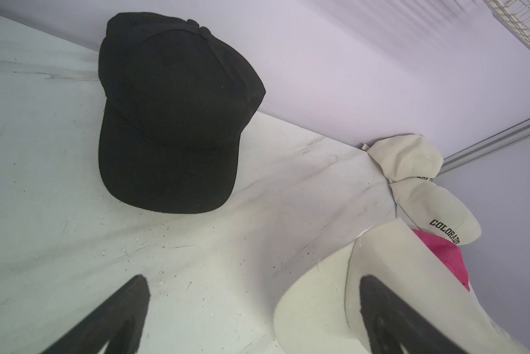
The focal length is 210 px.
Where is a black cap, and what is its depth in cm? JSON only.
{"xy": [186, 91], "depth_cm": 24.3}
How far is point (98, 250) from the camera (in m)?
0.235
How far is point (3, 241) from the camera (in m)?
0.205
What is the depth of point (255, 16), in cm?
34.1
